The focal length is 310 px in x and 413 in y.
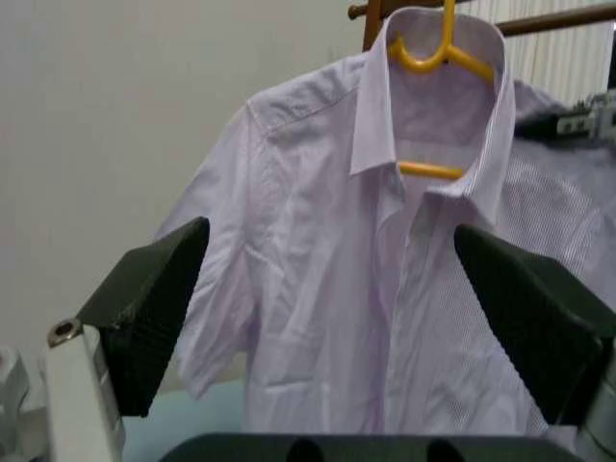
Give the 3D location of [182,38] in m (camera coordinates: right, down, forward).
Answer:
(-0.230, -0.273, 0.582)

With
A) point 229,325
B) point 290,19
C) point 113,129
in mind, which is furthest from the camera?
point 290,19

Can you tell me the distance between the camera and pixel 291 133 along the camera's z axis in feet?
1.093

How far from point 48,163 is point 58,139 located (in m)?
0.030

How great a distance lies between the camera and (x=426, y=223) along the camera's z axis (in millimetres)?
296

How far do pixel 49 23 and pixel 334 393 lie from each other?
554mm

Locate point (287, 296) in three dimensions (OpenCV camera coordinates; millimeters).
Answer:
(-19, 52, 336)

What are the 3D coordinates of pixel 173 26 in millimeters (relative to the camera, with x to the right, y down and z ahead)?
(-242, -285, 570)

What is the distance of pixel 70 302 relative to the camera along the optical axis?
1.590 feet

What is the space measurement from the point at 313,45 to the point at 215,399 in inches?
26.71

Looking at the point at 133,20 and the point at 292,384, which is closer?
the point at 292,384

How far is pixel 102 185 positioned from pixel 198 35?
10.97 inches

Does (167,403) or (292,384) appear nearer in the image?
(292,384)

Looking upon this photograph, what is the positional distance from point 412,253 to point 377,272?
3.8 cm

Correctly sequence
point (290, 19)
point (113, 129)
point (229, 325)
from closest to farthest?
point (229, 325)
point (113, 129)
point (290, 19)

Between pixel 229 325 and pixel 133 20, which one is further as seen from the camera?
pixel 133 20

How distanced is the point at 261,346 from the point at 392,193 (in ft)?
0.604

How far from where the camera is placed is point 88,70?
0.486 m

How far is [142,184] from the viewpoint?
1.801 feet

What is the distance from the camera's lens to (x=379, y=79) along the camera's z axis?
0.963 ft

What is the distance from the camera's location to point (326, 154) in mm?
334

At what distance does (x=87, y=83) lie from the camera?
48.6 centimetres

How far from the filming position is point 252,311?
13.44 inches
